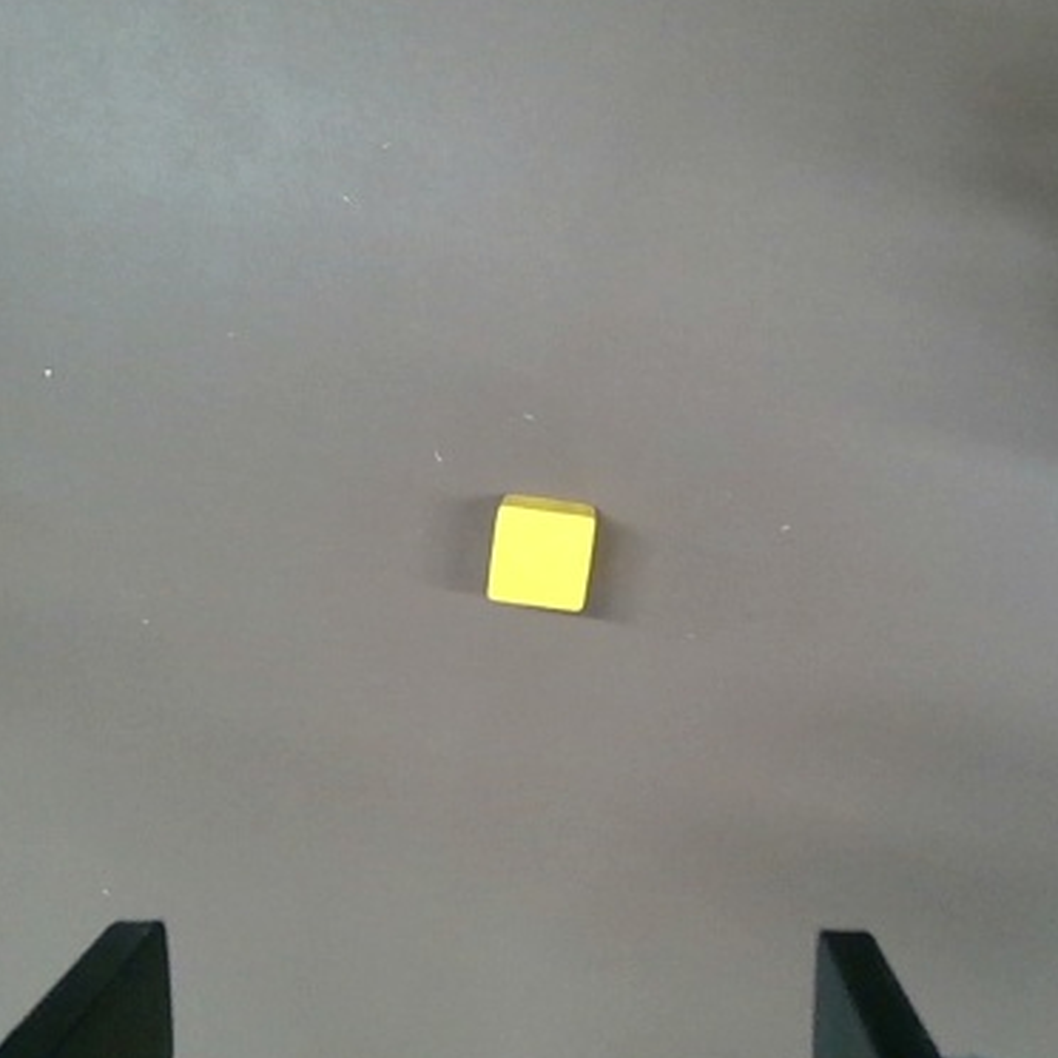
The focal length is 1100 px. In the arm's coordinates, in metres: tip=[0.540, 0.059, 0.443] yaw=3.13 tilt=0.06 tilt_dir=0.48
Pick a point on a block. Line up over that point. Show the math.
Block: at (541, 556)
Spot straight below the gripper: (591, 559)
Offset right in the picture ≈ -0.025 m
Offset up in the picture ≈ 0.002 m
Picture right, in the arm's axes = (cos(yaw), sin(yaw)) = (cos(3.13), sin(3.13)) = (-1.000, 0.012)
Picture up, in the arm's axes = (-sin(yaw), cos(yaw)) = (-0.012, -1.000)
Move = offset right × picture right + offset up × picture up = -0.025 × (-1.000, 0.012) + 0.002 × (-0.012, -1.000) = (0.025, -0.002) m
New position = tip + move = (0.540, 0.059) + (0.025, -0.002) = (0.565, 0.057) m
Length of the move = √(0.025² + (-0.002)²) = 0.025 m
Lined up before the move (within 0.02 m)? 0.025 ≥ 0.02, so no
